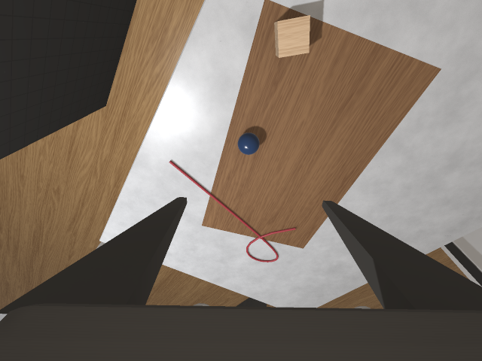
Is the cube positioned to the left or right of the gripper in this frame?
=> right
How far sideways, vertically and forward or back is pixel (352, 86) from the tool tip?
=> 17.3 cm right / 6.2 cm up / 26.5 cm forward
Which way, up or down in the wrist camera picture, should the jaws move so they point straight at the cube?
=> up
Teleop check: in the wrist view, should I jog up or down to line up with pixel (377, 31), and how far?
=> 13.2 cm up
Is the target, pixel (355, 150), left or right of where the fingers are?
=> right
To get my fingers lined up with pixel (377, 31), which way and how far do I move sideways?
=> 18.6 cm right
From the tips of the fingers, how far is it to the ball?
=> 25.1 cm
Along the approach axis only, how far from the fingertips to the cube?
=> 21.7 cm
